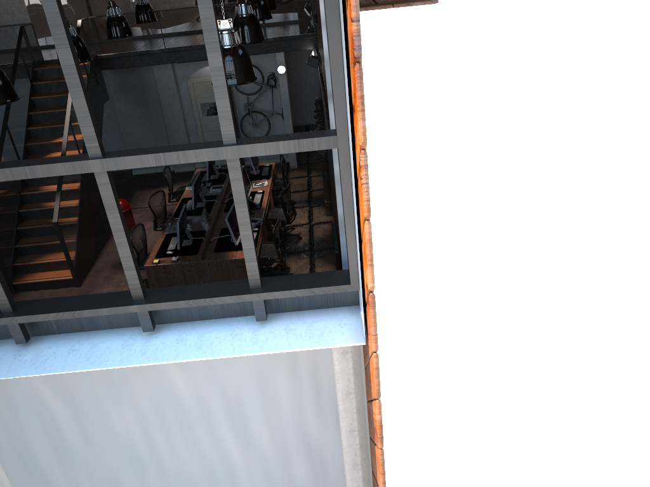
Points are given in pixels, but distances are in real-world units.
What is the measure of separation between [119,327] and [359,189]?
169 cm

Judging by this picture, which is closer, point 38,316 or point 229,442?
point 38,316

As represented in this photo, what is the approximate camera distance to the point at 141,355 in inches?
116

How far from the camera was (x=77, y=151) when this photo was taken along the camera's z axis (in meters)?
10.3

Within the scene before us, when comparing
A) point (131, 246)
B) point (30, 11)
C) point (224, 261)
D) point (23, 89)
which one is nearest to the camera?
point (131, 246)

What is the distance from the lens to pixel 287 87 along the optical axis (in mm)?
12943

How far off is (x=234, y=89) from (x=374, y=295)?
11.9 m

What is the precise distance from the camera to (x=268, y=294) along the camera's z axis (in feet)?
9.60

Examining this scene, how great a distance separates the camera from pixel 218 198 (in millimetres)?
10819

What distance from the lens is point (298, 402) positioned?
3.83 m

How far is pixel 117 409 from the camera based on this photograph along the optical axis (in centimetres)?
380

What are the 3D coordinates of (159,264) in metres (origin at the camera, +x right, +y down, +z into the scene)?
(-2.57, 0.32, 8.75)

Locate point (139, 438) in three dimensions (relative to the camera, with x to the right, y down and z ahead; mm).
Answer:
(-1294, 1365, 3937)

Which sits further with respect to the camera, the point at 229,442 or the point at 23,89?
the point at 23,89

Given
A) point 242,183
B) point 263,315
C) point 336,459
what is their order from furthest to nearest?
1. point 336,459
2. point 263,315
3. point 242,183

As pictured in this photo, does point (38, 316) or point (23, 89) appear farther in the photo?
point (23, 89)

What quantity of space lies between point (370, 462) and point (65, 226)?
7.39 m

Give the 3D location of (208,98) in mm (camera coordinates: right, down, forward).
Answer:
(-2829, -3523, 13671)

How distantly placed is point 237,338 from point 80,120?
4.34 feet

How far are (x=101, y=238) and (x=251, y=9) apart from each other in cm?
625

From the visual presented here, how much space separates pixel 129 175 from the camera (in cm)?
1448

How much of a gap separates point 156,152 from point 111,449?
246 centimetres

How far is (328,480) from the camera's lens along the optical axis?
422 cm
